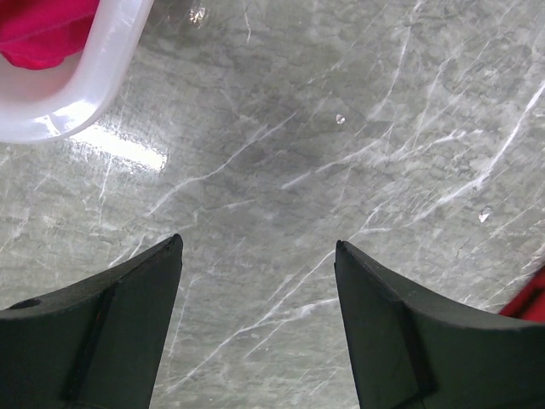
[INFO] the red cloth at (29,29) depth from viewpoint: 9.7 cm
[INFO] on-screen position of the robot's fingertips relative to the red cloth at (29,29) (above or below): Below
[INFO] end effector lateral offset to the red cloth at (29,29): Left: 6.5 cm
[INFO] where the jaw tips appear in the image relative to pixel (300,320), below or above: Above
